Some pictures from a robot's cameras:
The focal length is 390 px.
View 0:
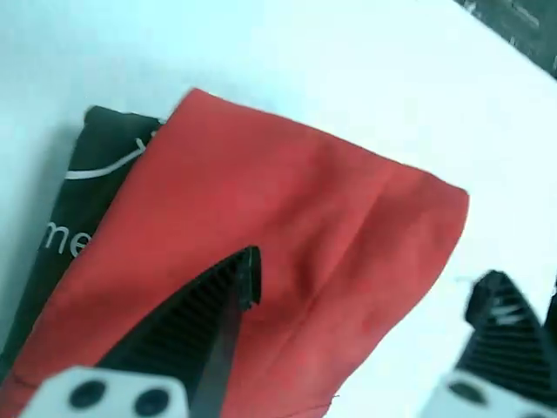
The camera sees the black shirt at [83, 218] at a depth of 189mm.
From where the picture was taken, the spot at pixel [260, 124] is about 196mm away.
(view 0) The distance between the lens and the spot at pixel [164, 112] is 246mm.
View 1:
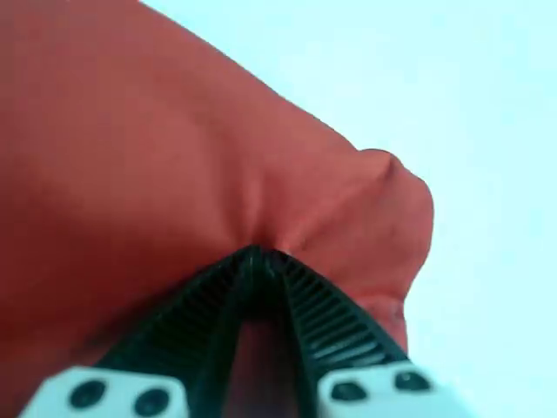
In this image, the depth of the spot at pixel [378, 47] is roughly 210mm.
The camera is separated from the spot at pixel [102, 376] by 75mm.
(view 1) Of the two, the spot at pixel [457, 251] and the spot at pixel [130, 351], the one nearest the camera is the spot at pixel [130, 351].
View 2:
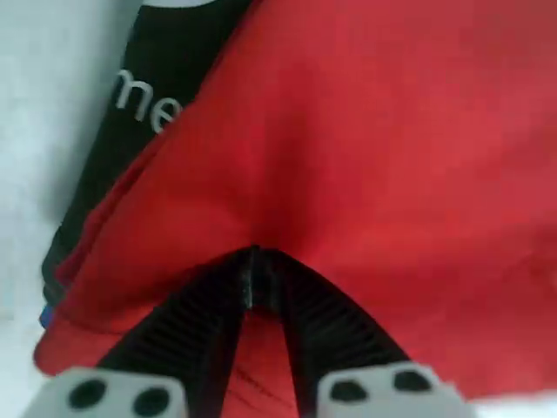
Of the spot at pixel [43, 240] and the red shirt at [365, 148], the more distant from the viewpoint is the spot at pixel [43, 240].
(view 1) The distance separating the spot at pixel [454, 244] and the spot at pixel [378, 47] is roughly 122mm.
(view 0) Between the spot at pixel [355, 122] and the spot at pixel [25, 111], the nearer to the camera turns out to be the spot at pixel [25, 111].
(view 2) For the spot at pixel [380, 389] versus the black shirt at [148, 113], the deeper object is the black shirt at [148, 113].
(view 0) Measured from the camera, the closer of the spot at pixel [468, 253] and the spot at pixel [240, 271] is the spot at pixel [240, 271].
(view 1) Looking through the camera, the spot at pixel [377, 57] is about 211mm away.
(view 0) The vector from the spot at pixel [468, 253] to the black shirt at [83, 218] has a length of 309mm.
